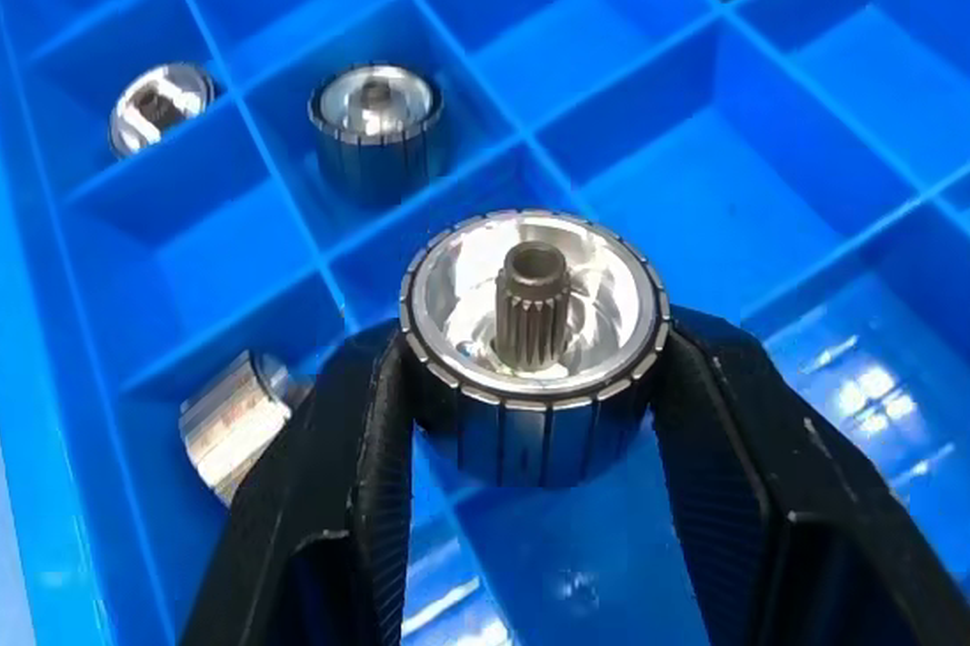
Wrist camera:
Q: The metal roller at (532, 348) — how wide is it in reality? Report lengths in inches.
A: 1.3
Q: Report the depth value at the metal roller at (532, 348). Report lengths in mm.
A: 92
